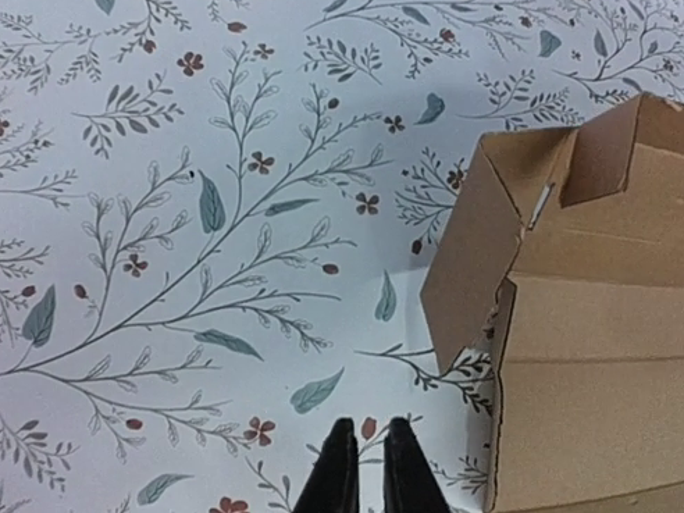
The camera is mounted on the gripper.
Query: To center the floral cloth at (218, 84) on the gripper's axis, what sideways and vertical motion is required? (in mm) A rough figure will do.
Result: 91 mm to the left / 35 mm up
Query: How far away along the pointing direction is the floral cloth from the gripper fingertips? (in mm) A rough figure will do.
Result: 206 mm
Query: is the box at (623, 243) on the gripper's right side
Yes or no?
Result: yes
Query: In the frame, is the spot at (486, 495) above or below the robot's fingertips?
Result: below
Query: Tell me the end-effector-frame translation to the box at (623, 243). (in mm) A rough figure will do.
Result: 136 mm to the right / 34 mm down / 137 mm forward
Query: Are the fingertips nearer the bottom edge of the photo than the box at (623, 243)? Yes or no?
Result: yes
